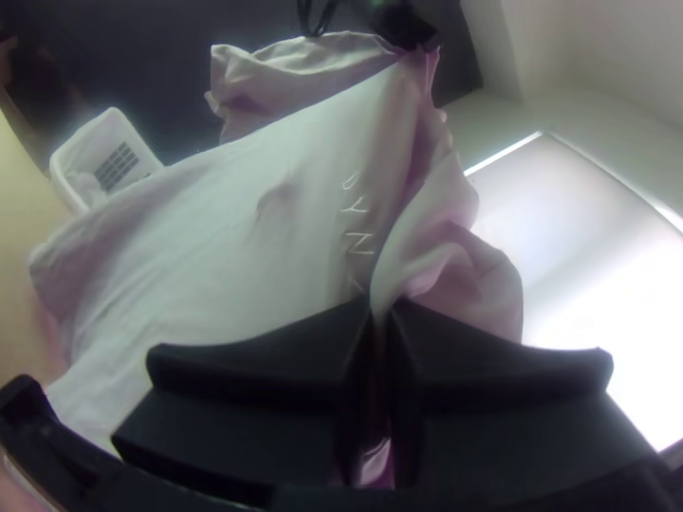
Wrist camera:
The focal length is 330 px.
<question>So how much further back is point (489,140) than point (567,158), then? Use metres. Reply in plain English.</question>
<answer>The depth of point (489,140) exceeds that of point (567,158) by 0.256 m.</answer>
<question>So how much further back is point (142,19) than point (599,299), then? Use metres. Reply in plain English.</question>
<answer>The depth of point (142,19) exceeds that of point (599,299) by 0.400 m.</answer>
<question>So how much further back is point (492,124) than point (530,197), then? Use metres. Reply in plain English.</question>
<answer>The depth of point (492,124) exceeds that of point (530,197) by 0.301 m.</answer>
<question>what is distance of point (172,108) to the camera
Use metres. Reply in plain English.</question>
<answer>In camera coordinates, point (172,108) has a depth of 1.413 m.</answer>
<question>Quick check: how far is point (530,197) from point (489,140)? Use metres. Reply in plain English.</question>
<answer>From point (530,197) to point (489,140) it is 0.393 m.</answer>
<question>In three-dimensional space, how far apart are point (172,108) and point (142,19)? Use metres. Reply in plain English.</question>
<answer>Point (172,108) and point (142,19) sit about 0.532 m from each other.</answer>
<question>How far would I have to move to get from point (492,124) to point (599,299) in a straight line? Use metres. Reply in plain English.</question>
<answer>Straight-line distance, point (492,124) to point (599,299): 0.948 m.</answer>
